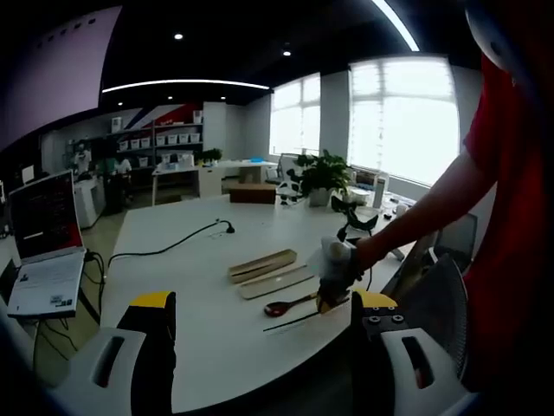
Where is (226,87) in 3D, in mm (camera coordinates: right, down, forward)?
(-1471, -4023, 4917)

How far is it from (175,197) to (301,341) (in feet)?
13.407

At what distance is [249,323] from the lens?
1.166 feet

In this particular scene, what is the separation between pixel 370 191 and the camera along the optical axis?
1705mm

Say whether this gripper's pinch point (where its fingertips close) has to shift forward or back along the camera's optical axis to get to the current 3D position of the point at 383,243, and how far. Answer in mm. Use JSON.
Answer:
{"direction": "forward", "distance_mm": 159}

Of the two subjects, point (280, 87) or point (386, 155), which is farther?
point (280, 87)

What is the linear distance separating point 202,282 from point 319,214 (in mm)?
764

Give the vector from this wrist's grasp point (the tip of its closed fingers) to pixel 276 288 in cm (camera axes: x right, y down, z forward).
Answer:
(1.7, 16.5, 34.8)

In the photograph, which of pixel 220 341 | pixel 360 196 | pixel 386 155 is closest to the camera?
pixel 220 341

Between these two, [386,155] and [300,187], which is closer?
[300,187]

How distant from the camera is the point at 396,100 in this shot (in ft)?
6.096

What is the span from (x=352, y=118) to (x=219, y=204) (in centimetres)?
273.1

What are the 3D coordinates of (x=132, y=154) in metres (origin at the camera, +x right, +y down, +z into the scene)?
(-4.306, -1.710, 4.317)

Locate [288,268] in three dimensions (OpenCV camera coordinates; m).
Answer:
(0.056, 0.186, 0.562)

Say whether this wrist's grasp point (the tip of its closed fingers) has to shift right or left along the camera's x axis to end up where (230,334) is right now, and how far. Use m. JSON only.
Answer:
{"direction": "left", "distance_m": 0.084}

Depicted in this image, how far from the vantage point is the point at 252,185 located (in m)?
1.227

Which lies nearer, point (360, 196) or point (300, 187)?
point (300, 187)

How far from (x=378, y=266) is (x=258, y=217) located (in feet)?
2.055

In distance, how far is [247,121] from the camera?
19.170 feet

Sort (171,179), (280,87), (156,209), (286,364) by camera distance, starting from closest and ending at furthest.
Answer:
(286,364) < (156,209) < (280,87) < (171,179)

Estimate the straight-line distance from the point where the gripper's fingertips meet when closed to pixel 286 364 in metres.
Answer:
0.282

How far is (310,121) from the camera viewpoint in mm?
3565

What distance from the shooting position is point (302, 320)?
1.205 feet

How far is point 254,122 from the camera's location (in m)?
5.456

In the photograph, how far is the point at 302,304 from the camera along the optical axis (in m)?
0.416

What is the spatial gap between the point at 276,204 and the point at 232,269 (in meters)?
0.725

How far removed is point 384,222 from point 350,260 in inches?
33.68
